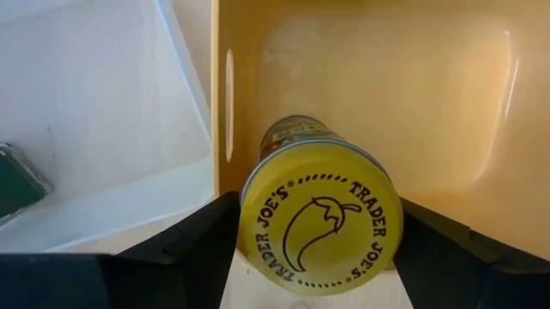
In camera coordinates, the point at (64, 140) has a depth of 17.5 centimeters.
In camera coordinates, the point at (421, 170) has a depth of 19.9 centimeters.
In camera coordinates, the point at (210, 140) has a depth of 18.4 centimeters.
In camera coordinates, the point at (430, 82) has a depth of 18.6 centimeters.
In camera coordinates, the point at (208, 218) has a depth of 8.0 centimeters.
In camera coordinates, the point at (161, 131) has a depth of 18.0 centimeters.
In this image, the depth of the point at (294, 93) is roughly 17.7 centimeters.
